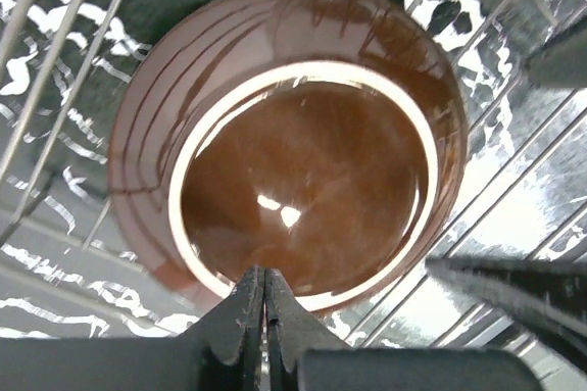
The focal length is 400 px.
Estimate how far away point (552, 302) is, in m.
0.09
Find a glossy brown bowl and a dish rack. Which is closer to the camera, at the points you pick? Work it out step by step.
Glossy brown bowl: at (288, 137), depth ≈ 15.3 cm
Dish rack: at (373, 318), depth ≈ 26.5 cm
Compare the depths: 15.3 < 26.5
Answer: glossy brown bowl
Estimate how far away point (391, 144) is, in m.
0.16
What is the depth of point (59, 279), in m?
0.21
